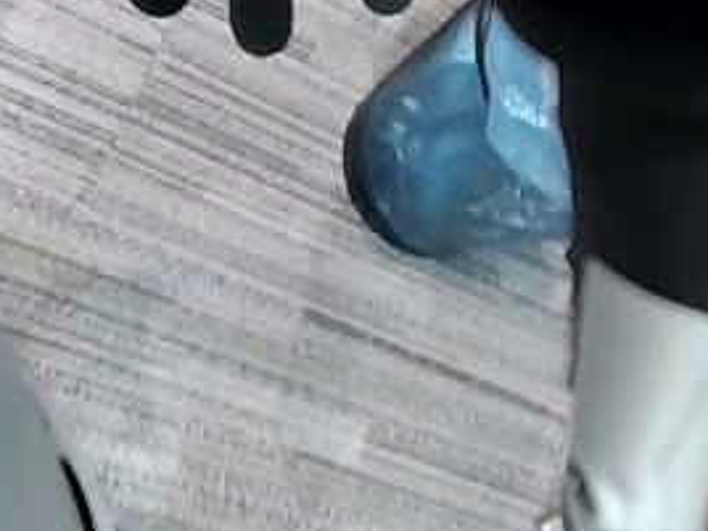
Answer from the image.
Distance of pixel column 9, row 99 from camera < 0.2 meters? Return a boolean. False
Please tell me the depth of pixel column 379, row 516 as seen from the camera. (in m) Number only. 0.645
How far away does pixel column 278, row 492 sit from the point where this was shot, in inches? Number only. 24.0
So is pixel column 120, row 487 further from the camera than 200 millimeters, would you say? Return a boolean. True
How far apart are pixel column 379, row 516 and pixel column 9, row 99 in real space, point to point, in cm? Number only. 41.7
